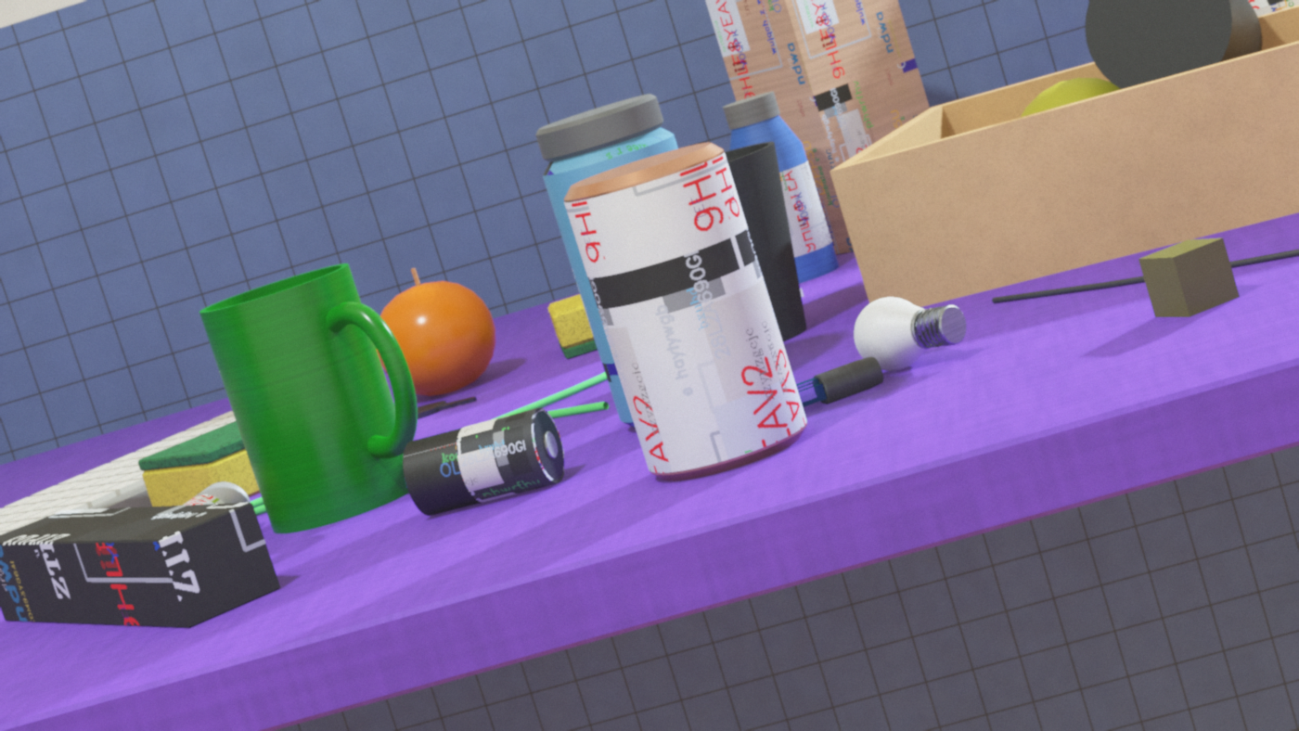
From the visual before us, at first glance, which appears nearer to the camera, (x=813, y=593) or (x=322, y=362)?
(x=322, y=362)

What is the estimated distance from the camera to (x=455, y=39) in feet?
6.128

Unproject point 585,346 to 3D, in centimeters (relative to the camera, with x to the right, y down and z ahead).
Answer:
(-3.5, -1.1, 157.0)

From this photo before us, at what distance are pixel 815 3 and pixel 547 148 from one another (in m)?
0.441

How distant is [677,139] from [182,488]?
54.0cm

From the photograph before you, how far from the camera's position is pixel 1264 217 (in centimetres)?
129.5

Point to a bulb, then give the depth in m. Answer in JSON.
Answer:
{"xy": [906, 331], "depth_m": 1.185}

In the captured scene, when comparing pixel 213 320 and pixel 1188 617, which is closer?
pixel 213 320

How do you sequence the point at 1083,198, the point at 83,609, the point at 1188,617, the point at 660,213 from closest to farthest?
the point at 660,213 → the point at 83,609 → the point at 1083,198 → the point at 1188,617

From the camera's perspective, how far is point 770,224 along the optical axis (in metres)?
1.378

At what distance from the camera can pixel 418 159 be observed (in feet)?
6.181

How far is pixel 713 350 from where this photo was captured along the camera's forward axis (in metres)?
1.089

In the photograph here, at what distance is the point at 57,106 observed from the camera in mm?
1902

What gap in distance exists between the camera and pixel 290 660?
103.2 centimetres

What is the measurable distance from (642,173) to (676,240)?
2.9 cm

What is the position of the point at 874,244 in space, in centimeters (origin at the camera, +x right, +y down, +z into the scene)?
(10.9, -5.8, 136.1)

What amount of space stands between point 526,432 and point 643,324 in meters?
0.107

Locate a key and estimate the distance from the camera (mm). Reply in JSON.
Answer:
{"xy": [441, 406], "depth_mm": 1523}

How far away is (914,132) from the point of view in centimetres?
147.2
